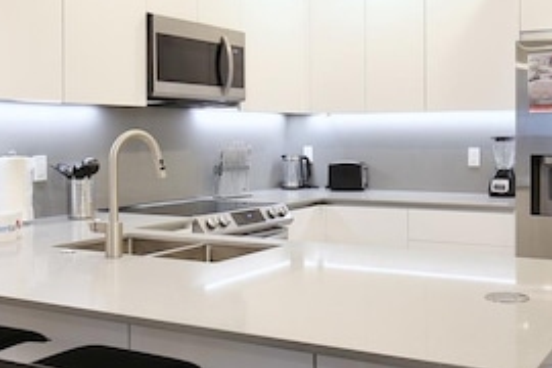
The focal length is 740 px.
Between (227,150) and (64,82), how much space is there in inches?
63.4

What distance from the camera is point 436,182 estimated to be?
4.78m

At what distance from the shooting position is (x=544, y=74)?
3.47 metres

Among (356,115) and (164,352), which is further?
(356,115)

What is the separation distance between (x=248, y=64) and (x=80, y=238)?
167 cm

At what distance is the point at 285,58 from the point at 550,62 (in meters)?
1.68

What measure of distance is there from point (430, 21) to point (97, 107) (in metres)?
1.97

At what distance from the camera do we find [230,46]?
3961 millimetres

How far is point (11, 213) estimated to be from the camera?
2914 millimetres

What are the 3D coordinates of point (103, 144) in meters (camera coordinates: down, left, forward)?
(-0.21, 0.87, 3.85)

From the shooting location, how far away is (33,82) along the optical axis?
2991mm

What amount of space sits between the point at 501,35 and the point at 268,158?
174cm

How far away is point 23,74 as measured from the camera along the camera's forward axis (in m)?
2.95

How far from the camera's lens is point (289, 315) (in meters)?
1.61

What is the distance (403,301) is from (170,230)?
182cm

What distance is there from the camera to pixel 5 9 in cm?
286

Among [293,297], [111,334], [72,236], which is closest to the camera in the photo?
[293,297]

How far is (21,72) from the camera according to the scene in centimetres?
294

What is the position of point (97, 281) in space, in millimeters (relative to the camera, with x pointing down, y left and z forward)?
(255, 471, 2055)

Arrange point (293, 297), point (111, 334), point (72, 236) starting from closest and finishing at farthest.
point (293, 297), point (111, 334), point (72, 236)

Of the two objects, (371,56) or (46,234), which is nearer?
(46,234)

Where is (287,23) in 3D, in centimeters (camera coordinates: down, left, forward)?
(-100, -7, 455)

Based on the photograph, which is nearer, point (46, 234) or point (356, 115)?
point (46, 234)
